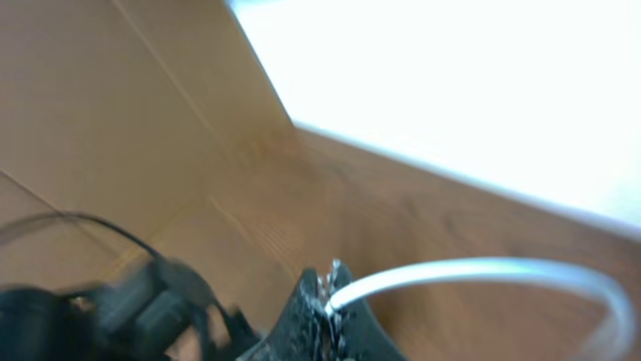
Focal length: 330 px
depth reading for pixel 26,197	0.669 m.
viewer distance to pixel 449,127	0.553 m.
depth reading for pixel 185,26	0.734 m.
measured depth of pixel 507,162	0.511 m.
